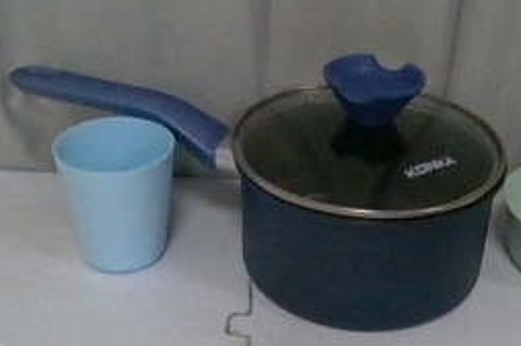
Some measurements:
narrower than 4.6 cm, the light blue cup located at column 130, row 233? no
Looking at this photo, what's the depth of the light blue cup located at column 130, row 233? 53.2 cm
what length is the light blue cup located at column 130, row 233 10.3 cm
